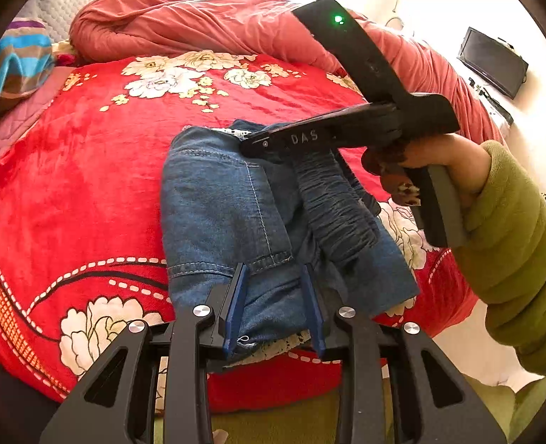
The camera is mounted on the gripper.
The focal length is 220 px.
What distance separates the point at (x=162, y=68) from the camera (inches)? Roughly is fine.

Maybe 14 inches.

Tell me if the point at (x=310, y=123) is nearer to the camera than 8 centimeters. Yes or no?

No.

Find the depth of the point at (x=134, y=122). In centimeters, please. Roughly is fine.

Around 23 centimeters.

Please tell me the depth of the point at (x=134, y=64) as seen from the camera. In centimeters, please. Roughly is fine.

Approximately 35 centimeters.

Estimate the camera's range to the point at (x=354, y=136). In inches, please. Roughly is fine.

Approximately 4 inches.

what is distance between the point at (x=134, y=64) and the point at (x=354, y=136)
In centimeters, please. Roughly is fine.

Somewhere around 58 centimeters.

